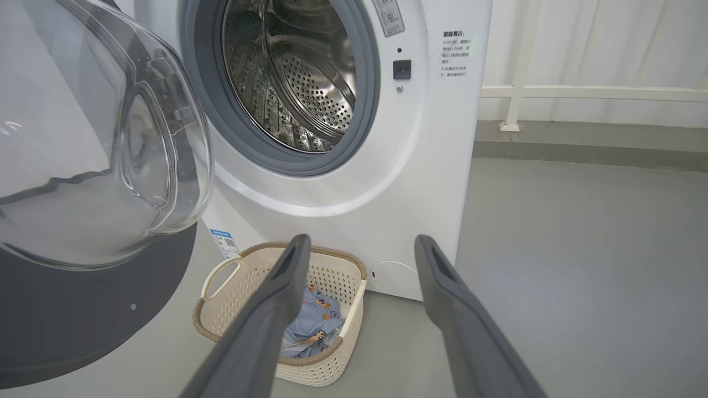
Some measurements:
- camera distance: the surface at <261, 147> less than the surface at <631, 181>?
- Yes
- Need depth of the surface at <586, 195> from the camera. Tell me briefly.
- 0.803 metres from the camera.
- Please give distance of the surface at <411, 131> from the surface at <631, 181>. Tell me briefly.
- Approximately 0.932 metres.
- depth check: the surface at <415, 26> vs the surface at <565, 364>, which is farther
Answer in a sentence.
- It's the surface at <565, 364>.
- Judging from the image, how far is the surface at <261, 147> from the surface at <586, 195>? Answer in a sentence.
- I'd say 0.920 metres.
